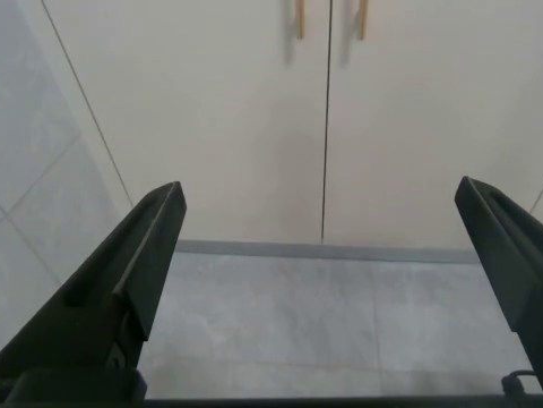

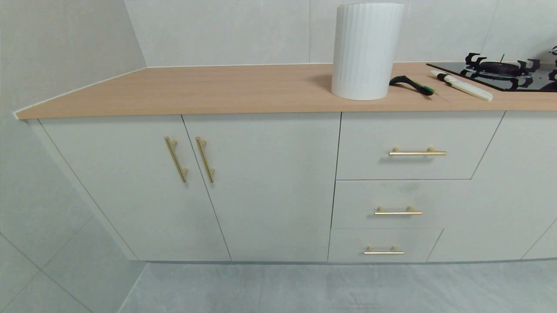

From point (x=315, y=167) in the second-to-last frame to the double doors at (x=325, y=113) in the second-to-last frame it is 10.8 centimeters.
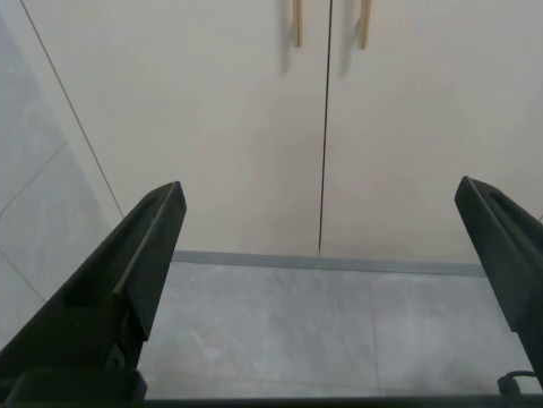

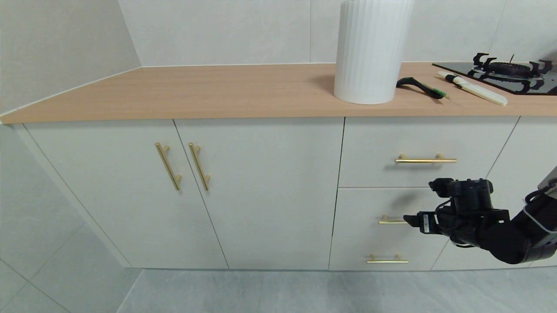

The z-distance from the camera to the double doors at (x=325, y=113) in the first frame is 58.6 centimeters.
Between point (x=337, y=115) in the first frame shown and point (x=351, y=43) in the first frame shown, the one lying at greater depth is point (x=337, y=115) in the first frame shown.
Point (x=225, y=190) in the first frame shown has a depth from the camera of 71.9 centimeters.
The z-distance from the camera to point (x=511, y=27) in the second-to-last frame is 43.5 centimeters.
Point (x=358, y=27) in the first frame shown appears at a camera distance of 49.1 centimeters.
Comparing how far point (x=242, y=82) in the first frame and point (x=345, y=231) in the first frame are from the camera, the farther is point (x=345, y=231) in the first frame.
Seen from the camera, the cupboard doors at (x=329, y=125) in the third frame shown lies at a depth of 55.5 centimeters.
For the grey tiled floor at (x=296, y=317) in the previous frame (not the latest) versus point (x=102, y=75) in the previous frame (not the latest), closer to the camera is point (x=102, y=75) in the previous frame (not the latest).
